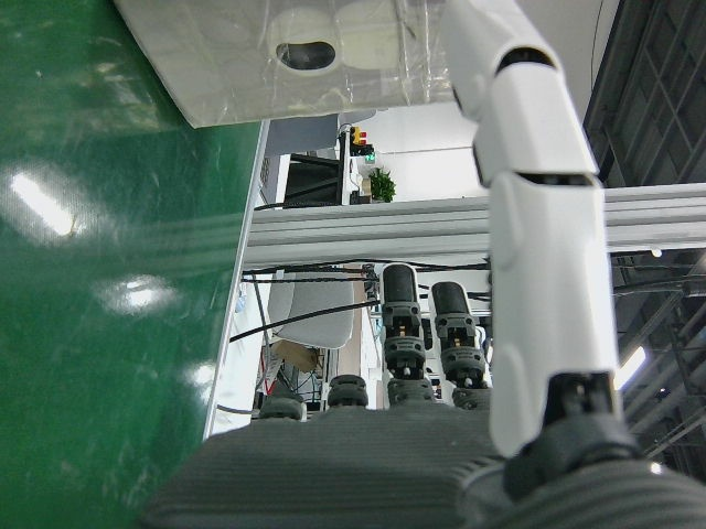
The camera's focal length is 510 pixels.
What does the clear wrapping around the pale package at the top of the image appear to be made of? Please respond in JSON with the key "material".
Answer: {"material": "plastic"}
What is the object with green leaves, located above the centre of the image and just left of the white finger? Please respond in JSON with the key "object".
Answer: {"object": "plant"}
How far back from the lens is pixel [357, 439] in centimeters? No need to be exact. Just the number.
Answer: 9
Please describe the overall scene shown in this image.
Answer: The image is a sideways view from a robotic hand, with white and grey mechanical fingers extending into an indoor workspace. A glossy green surface fills the left side, and a pale, plastic-wrapped package rests at the top. Cables, a plant and other equipment are visible in the background, beneath a dark ceiling structure with lights on the right.
